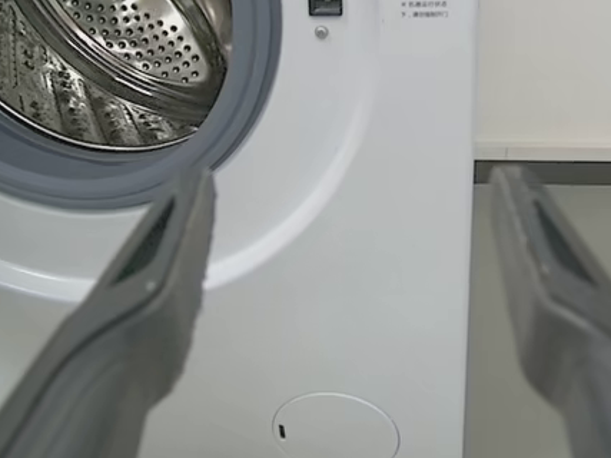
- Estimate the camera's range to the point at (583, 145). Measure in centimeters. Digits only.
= 108.3
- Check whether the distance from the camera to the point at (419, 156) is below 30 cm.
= No
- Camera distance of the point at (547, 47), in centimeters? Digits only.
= 101.1
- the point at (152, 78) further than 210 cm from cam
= No
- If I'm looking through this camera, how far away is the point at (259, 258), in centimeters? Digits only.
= 55.4
